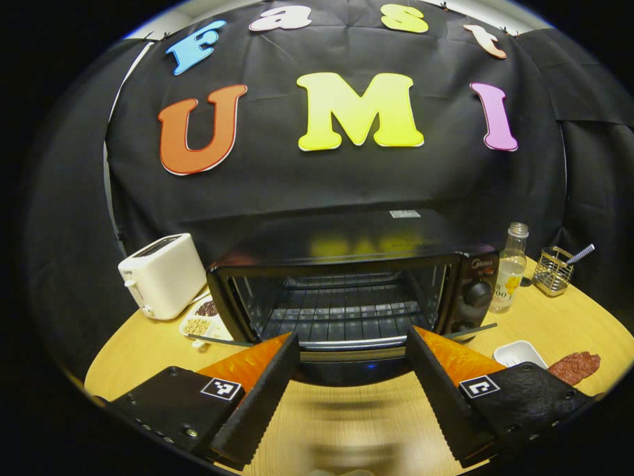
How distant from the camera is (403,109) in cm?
46.5

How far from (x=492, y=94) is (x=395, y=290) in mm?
743

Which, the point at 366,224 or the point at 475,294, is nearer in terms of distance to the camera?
the point at 475,294

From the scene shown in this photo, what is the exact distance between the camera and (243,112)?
18.97 inches

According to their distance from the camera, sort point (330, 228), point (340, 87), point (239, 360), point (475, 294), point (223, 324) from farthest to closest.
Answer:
1. point (340, 87)
2. point (223, 324)
3. point (330, 228)
4. point (475, 294)
5. point (239, 360)

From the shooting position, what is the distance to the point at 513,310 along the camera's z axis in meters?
0.260

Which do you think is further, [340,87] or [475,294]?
[340,87]

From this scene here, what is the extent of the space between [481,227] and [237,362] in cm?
68.0

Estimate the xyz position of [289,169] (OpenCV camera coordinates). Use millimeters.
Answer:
(-70, -188, 518)

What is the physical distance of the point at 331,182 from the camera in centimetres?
52.2

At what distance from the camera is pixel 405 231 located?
252 mm

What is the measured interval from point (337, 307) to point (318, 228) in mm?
144

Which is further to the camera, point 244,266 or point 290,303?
point 290,303

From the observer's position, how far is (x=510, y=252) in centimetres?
24.6

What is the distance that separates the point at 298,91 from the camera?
46.8cm

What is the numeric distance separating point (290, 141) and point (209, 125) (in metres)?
0.245

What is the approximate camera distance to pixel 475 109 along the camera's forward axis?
1.402 ft

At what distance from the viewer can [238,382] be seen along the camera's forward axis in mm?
79

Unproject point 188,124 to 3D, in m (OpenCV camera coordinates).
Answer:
(-0.380, -0.356, 0.476)

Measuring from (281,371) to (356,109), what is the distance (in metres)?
0.599

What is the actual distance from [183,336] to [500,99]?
3.572 feet

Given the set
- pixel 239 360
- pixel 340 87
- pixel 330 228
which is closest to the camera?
pixel 239 360

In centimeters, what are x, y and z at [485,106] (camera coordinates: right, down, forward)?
(47.9, -46.5, 41.0)
